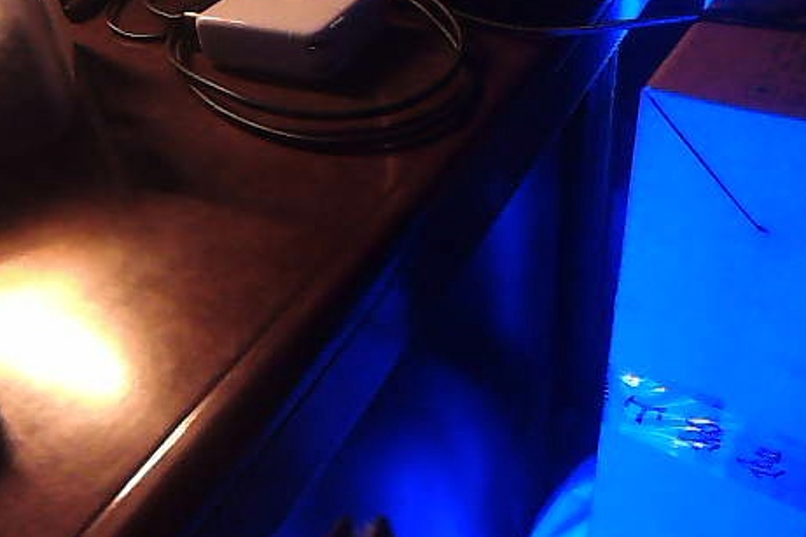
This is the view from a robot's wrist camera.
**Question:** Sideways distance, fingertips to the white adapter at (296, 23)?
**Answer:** My estimate is 70 millimetres left.

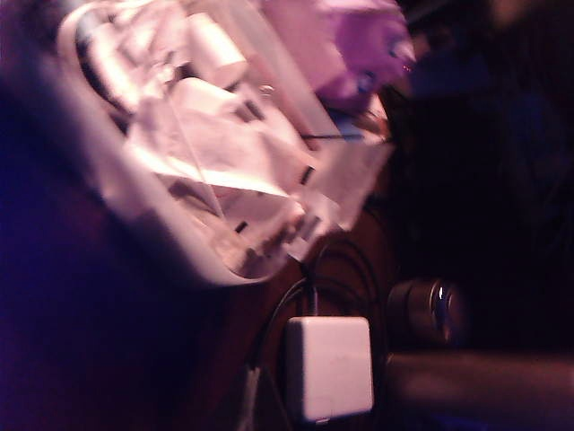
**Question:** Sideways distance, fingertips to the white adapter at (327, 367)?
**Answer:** My estimate is 35 millimetres right.

